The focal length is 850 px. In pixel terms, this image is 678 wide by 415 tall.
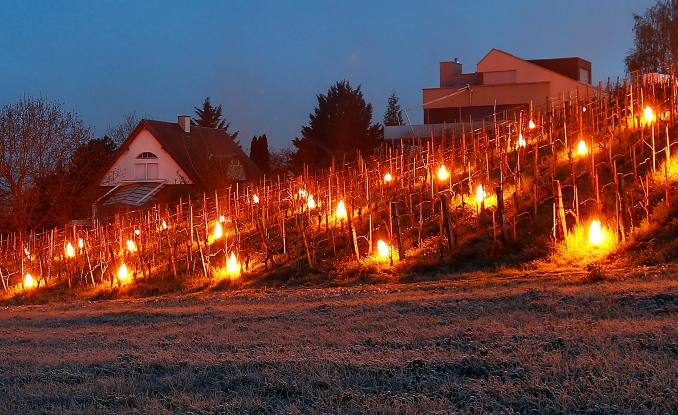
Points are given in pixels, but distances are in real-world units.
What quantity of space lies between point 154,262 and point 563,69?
107ft

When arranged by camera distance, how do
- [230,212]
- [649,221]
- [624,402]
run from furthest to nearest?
[230,212]
[649,221]
[624,402]

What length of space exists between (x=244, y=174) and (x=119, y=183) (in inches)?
281

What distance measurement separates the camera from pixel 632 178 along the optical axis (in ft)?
56.7

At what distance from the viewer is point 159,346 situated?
9.15m

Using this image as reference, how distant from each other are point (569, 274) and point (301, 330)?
18.8 ft

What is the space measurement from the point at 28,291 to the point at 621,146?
63.2ft

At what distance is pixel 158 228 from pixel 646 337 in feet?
81.4

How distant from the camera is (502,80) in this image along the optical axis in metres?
47.5

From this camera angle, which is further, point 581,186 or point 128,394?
point 581,186

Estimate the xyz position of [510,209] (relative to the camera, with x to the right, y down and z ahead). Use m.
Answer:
(3.71, 0.04, 18.18)

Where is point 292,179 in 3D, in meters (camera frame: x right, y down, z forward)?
(-1.50, -0.96, 28.63)

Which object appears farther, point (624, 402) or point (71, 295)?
point (71, 295)

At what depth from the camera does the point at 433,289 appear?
45.5 feet

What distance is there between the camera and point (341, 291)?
15443 mm

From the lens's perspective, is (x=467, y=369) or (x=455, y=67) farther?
(x=455, y=67)

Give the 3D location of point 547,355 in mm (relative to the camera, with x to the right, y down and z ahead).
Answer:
(1493, 1052, 6095)

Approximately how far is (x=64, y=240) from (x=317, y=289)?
18.2 meters

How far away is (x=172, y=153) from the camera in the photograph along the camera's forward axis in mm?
49189

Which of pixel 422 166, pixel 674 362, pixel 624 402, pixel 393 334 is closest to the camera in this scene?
pixel 624 402

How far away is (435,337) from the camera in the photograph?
25.7 ft

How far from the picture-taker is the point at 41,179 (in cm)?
4264

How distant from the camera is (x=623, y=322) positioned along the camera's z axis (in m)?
7.48
